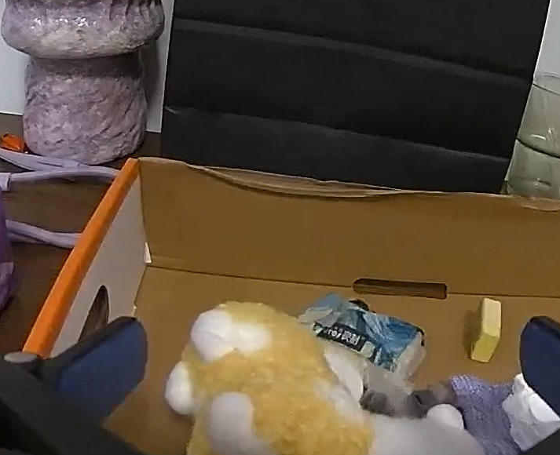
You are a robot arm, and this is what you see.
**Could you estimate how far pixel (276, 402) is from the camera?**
16.8 centimetres

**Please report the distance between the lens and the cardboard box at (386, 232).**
33.4 centimetres

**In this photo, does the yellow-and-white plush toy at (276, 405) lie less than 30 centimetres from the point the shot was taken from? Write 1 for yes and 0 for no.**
1

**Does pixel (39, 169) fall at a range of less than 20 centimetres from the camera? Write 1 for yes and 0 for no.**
0

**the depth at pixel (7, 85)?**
54.7 centimetres

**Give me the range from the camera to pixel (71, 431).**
7.5 centimetres

